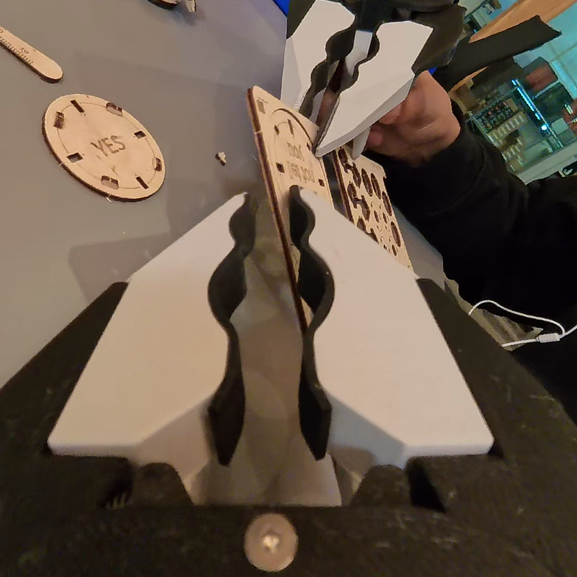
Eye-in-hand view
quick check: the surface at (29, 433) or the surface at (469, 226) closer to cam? Pretty sure it's the surface at (29, 433).
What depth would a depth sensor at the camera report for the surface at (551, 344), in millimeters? The depth is 334mm.
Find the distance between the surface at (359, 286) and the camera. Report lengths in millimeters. I'd say 96mm.
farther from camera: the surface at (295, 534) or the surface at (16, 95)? The more distant is the surface at (16, 95).
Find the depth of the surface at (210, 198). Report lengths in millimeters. I'd estimate 218mm.
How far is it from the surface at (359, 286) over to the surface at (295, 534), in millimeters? Straight line: 52mm.
